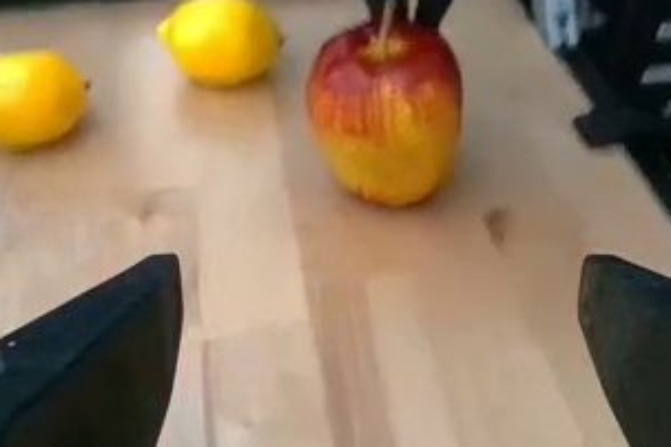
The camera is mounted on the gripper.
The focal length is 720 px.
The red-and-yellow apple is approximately 70 mm in width.
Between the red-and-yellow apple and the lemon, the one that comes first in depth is the red-and-yellow apple.
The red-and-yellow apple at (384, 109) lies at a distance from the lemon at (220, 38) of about 140 mm.
